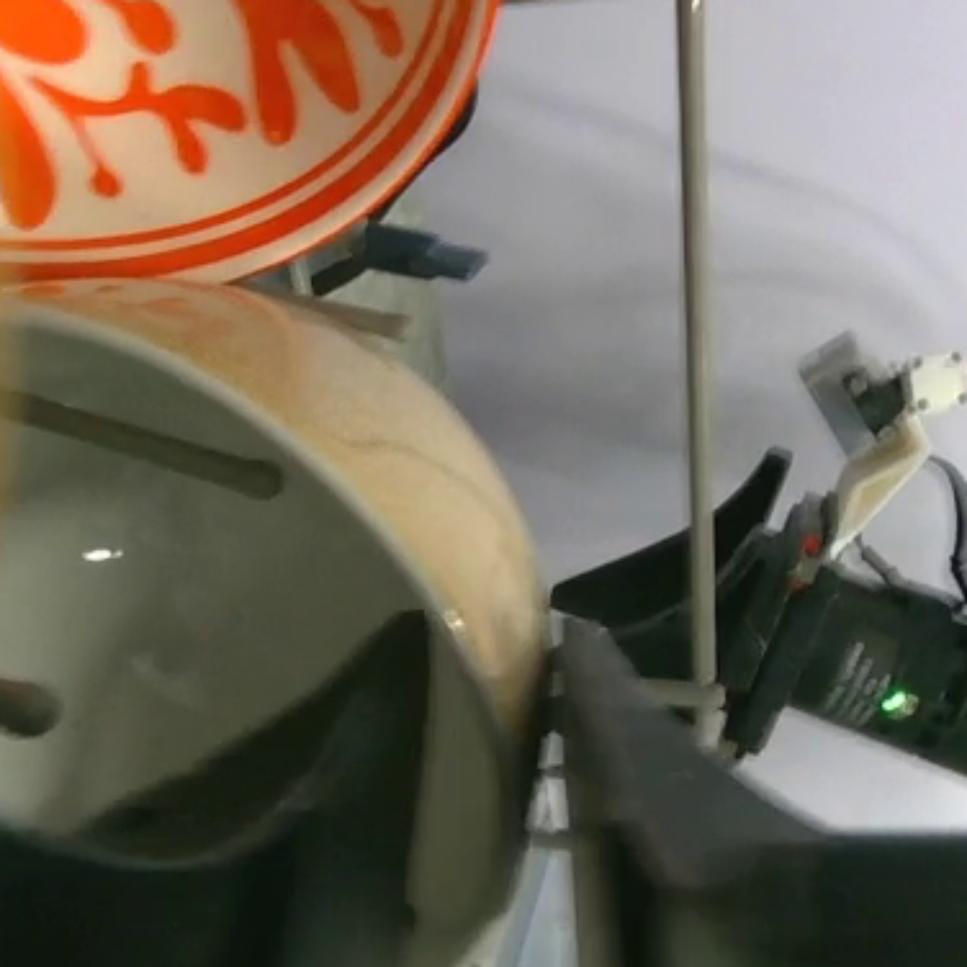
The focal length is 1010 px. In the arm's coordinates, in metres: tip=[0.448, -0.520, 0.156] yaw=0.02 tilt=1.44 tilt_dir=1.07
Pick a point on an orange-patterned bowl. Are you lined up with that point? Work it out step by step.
Orange-patterned bowl: pixel (204, 81)
Spot straight below the gripper: (245, 636)
Gap right in the picture ≈ -0.025 m
Gap up in the picture ≈ 0.081 m
Picture right, in the arm's axes = (cos(yaw), sin(yaw)) = (cos(0.02), sin(0.02)) = (1.000, 0.020)
Picture up, in the arm's axes = (-sin(yaw), cos(yaw)) = (-0.020, 1.000)
Move = gap right * picture right + gap up * picture up = -0.025 * (1.000, 0.020) + 0.081 * (-0.020, 1.000) = (-0.027, 0.081) m
New position = tip + move = (0.448, -0.520) + (-0.027, 0.081) = (0.421, -0.439) m
Distance to move = sqrt((-0.027)^2 + 0.081^2) = 0.085 m
Lined up (within 0.02 m)? 0.085 >= 0.02, so no
